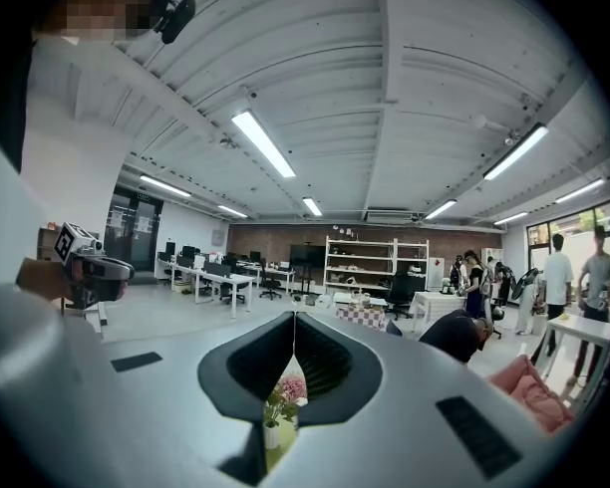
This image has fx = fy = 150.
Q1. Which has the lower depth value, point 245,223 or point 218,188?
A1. point 218,188

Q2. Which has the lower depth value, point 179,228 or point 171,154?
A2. point 171,154

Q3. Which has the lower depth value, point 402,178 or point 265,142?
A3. point 265,142

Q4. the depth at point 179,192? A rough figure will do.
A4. Looks like 2.7 meters.

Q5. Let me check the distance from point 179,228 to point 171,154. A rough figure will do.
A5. Estimated: 3.2 meters.

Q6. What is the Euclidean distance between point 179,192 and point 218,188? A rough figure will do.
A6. About 1.1 meters apart.

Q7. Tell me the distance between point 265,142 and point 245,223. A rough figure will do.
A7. Around 4.6 meters, point to point.

